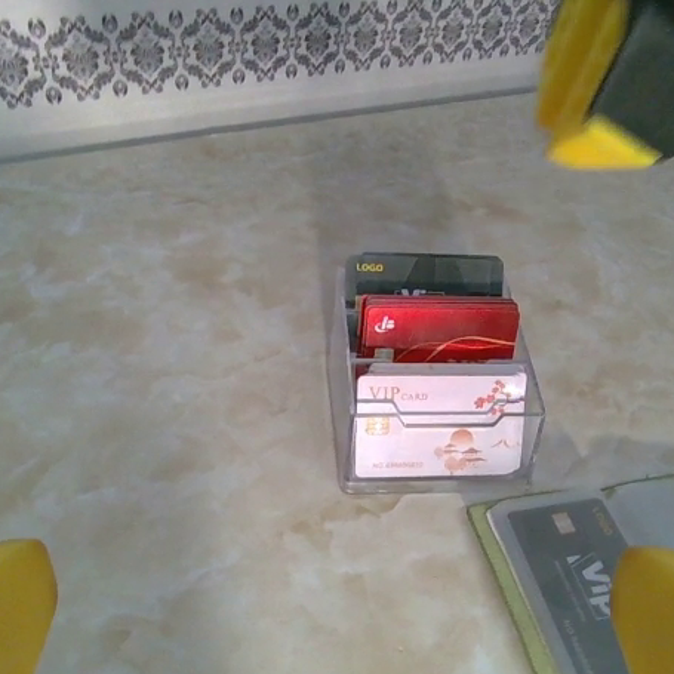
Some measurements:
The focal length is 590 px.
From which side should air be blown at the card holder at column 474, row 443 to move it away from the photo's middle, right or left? left
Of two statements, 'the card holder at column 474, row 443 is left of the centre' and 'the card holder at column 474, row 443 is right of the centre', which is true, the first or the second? the second
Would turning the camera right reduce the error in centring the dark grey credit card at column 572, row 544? yes
